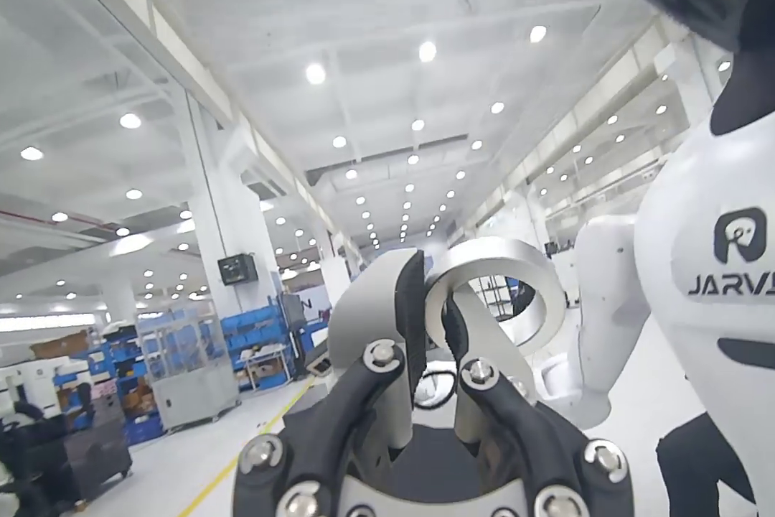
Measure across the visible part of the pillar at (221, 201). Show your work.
True size: about 107.3 cm
Edge pixels: (190, 209), (253, 193)
Size in pixels = sqrt((253 - 190)^2 + (209 - 193)^2) = 65 px
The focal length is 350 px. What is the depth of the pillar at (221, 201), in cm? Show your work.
Distance = focal length * true size / size in pixels = 350 * 107.3 / 65 = 577.8 cm
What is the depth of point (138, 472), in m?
3.787
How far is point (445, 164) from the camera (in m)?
8.571
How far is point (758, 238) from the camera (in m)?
0.179
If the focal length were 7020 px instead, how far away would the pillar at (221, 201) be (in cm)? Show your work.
Distance = focal length * true size / size in pixels = 7020 * 107.3 / 65 = 11588.4 cm
